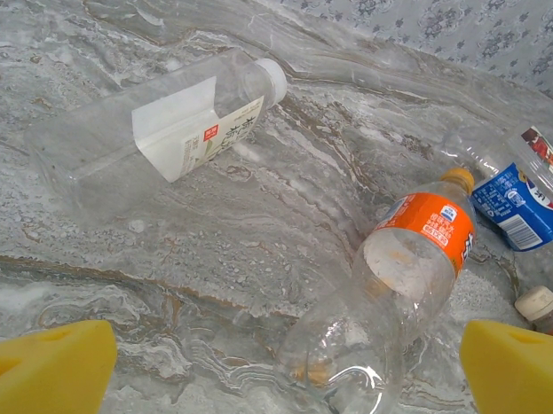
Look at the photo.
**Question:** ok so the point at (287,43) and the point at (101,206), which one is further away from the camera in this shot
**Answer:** The point at (287,43)

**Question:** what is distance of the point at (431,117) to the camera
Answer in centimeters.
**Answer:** 44 centimeters

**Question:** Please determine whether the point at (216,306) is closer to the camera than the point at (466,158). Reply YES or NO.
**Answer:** YES

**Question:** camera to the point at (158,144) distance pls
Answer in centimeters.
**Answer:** 21 centimeters

